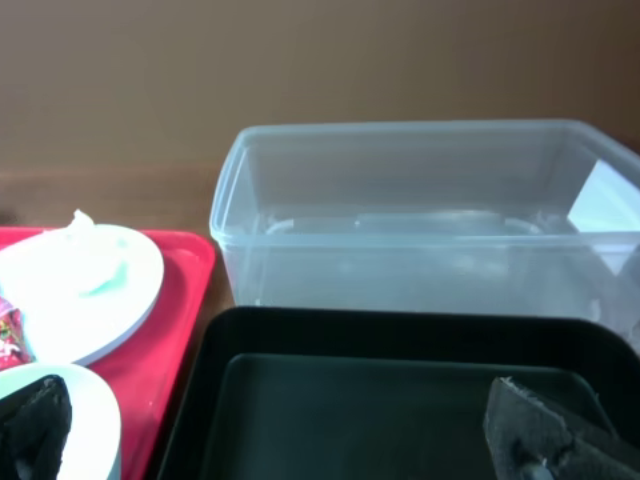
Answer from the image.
(1) Nudging the plate at (78, 324) so it sits further from the image's vertical centre line means moving it which way, left or right?
Solution: Left
(2) From which side should air be blown at the plate at (78, 324) to move it away from the photo's middle, left or right?
Solution: Right
